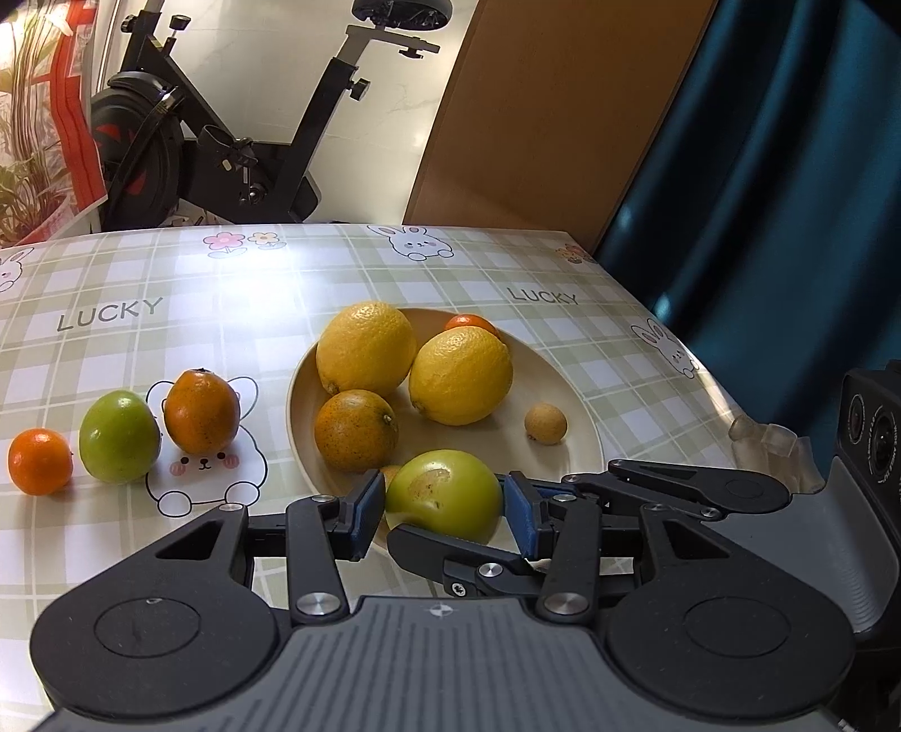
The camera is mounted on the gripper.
Q1. Filling the blank in 'the small tan fruit at pixel (545, 424) is to the ___ of the orange at pixel (201, 411)', which word makes it true, right or left?
A1. right

Q2. Between saying the orange at pixel (201, 411) is on the photo's right and saying it is on the photo's left, which is accurate, the second or the first?
A2. the second

Q3. Put a dot at the midpoint of the small tan fruit at pixel (545, 424) and the green fruit at pixel (120, 437): is the small tan fruit at pixel (545, 424) to the dot's left or right?
A3. right

